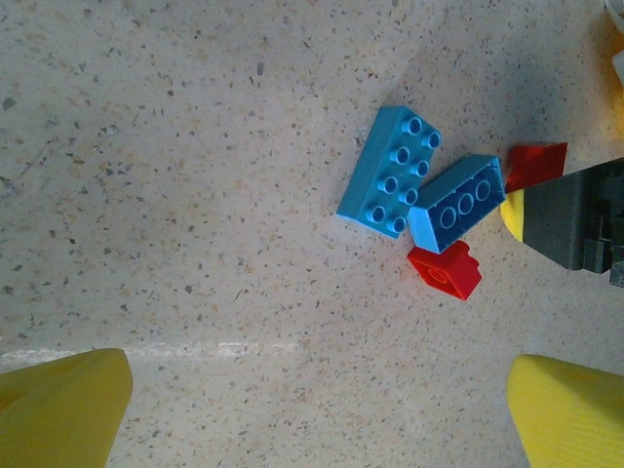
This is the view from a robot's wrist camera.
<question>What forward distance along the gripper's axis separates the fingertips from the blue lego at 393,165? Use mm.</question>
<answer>The blue lego at 393,165: 122 millimetres.</answer>
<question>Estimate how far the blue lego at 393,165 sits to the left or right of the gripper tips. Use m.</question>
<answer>Just about 0.038 metres right.</answer>
